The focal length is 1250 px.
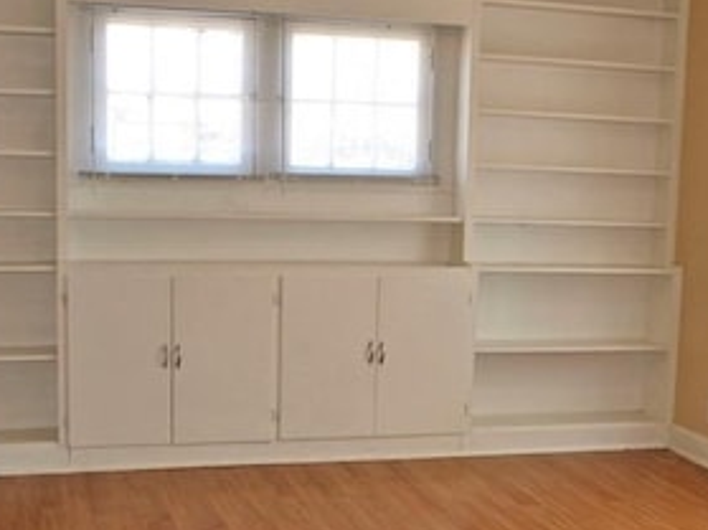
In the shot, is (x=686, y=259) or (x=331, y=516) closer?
(x=331, y=516)

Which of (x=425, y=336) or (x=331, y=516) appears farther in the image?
(x=425, y=336)

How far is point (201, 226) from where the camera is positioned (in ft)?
20.1

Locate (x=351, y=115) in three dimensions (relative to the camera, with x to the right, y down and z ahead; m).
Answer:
(-0.01, -0.73, 6.24)

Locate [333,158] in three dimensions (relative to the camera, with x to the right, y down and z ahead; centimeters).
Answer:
(-10, -52, 623)

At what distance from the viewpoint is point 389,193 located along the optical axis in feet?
20.7

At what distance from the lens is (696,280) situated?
629cm

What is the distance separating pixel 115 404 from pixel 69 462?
34 centimetres

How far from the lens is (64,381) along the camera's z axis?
567 centimetres

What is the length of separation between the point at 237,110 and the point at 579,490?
2.42m

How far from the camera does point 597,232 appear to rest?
6647 millimetres

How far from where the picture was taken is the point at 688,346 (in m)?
6.33

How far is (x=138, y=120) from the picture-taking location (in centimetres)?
598

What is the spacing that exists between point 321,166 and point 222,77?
2.09 feet

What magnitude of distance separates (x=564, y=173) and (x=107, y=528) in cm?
306

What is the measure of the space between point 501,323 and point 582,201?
0.78 m

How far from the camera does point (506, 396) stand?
21.7 feet

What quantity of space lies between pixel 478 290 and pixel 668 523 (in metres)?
1.76

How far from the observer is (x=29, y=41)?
5.87 meters

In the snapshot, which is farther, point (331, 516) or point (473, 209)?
point (473, 209)

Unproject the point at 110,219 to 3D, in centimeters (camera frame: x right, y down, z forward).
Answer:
(-114, -21, 595)
